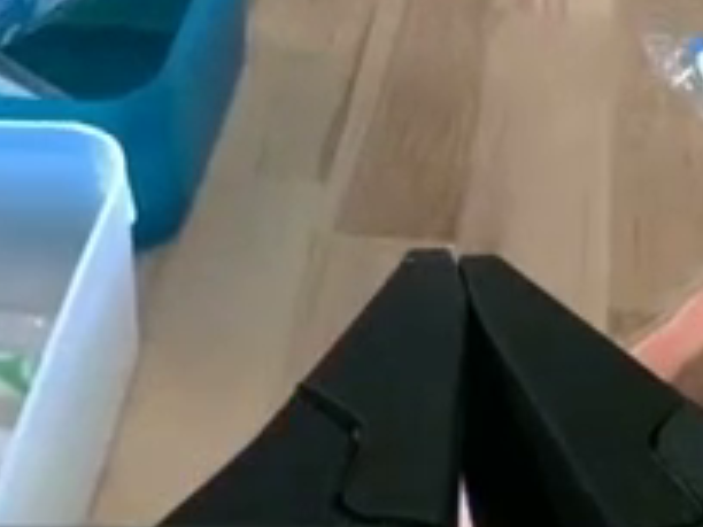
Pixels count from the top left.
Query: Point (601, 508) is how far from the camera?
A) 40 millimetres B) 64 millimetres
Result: B
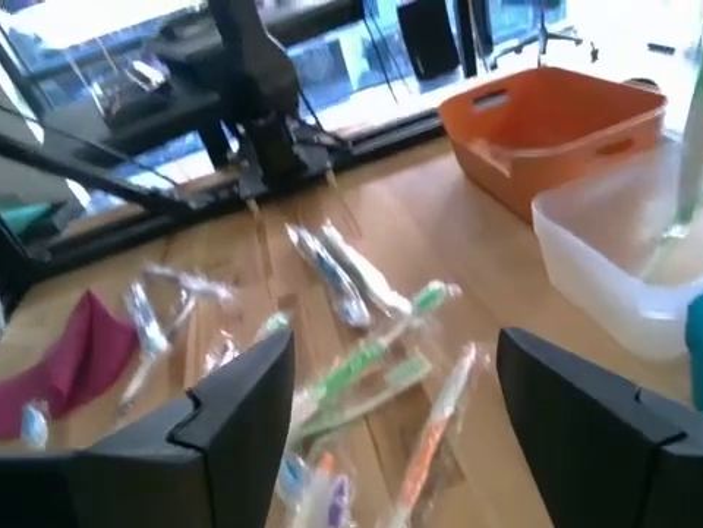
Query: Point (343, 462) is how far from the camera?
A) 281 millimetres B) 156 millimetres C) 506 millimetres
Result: A
